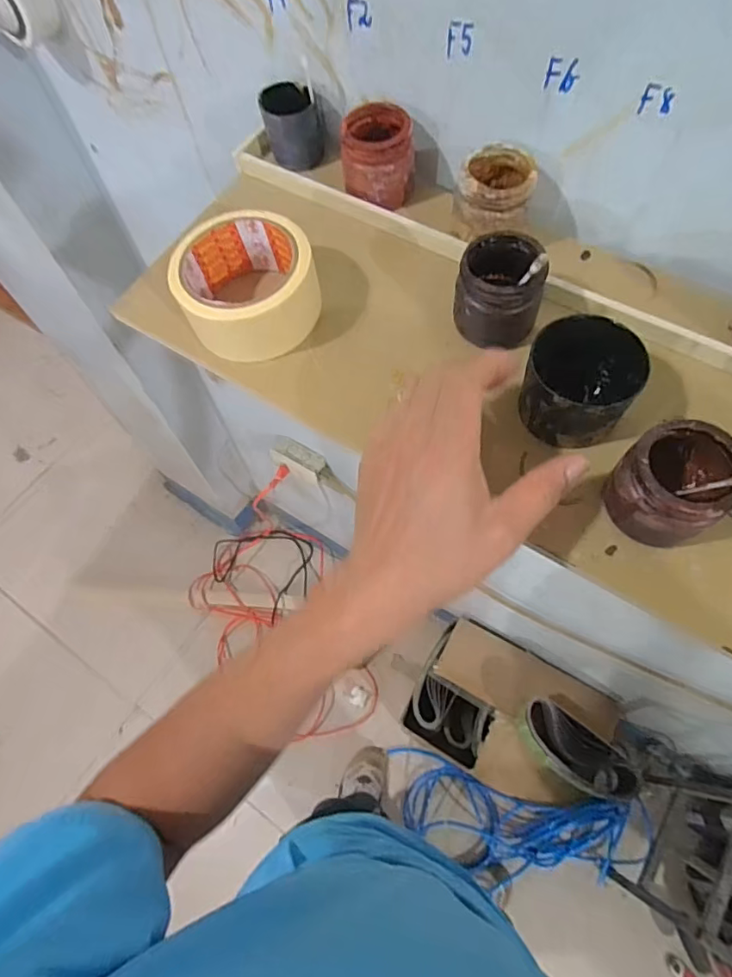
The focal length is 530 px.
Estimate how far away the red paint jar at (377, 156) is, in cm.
41.8
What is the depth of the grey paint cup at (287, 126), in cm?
44.8
